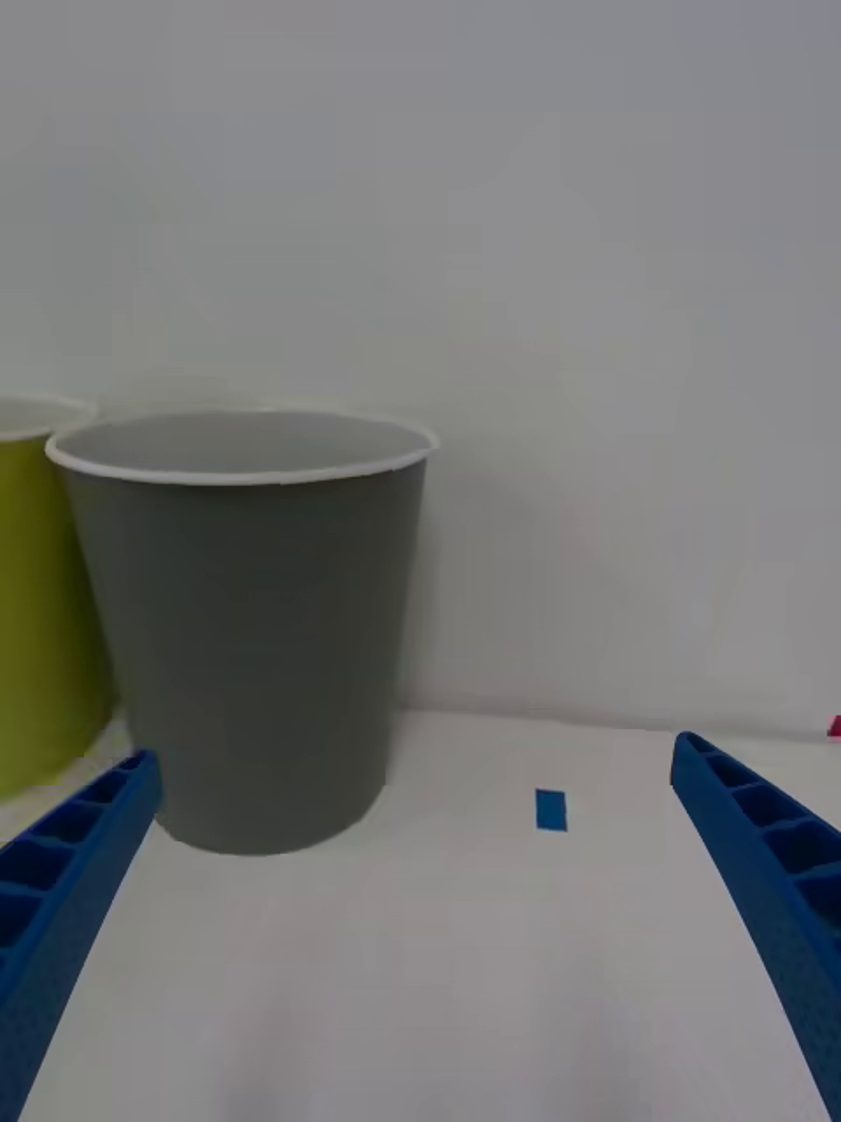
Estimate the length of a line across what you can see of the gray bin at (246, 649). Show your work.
Actual size ≈ 29.0 cm
Edges: (233, 854), (241, 411)
Apparent size = √((241 - 233)² + (854 - 411)²) = 443 px
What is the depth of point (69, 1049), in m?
0.291
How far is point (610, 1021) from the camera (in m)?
0.313
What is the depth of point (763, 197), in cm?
41.0
